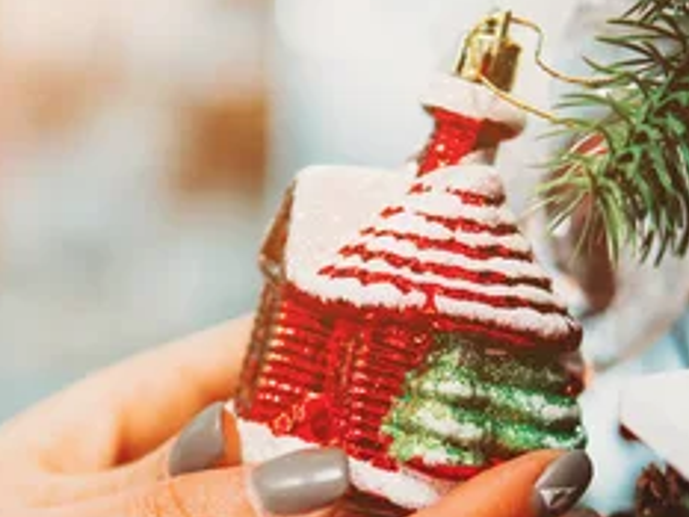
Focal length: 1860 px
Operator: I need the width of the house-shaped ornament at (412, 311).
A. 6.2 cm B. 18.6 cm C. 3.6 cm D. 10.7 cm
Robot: A
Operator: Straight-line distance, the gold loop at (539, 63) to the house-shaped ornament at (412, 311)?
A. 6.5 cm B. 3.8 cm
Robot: A
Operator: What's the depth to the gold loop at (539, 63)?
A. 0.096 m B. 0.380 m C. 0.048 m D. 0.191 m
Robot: B
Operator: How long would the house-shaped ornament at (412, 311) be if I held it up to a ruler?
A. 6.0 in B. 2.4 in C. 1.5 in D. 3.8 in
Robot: D
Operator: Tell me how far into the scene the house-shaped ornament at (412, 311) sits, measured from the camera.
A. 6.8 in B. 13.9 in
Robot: B
